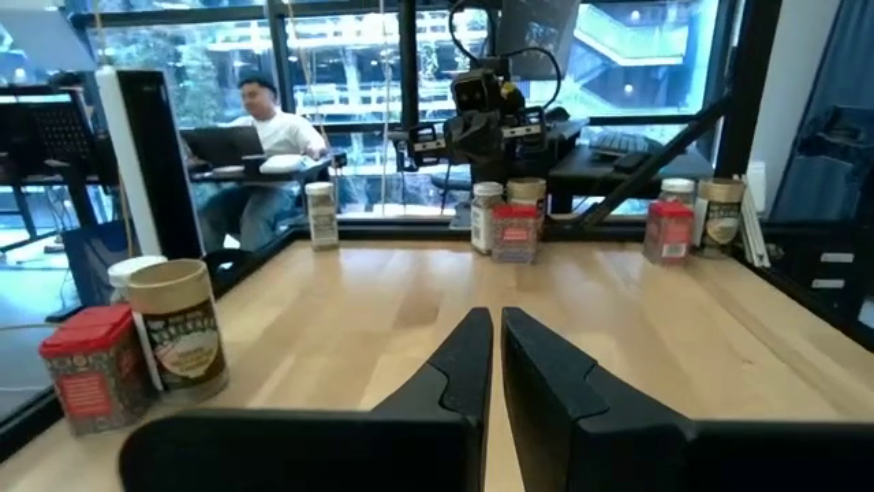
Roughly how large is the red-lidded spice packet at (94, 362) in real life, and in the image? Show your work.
True size ≈ 9.5 cm
Edge pixels: (79, 314), (115, 427)
Size in the image = sqrt((115 - 79)^2 + (427 - 314)^2) = 119 px
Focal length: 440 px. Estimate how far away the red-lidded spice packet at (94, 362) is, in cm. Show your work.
Depth = focal length * true size / size in the image = 440 * 9.5 / 119 = 35.1 cm
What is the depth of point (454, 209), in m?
0.87
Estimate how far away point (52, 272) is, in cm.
318.3
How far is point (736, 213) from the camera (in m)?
0.63
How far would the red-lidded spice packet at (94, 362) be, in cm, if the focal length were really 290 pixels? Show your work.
Depth = focal length * true size / size in the image = 290 * 9.5 / 119 = 23.2 cm
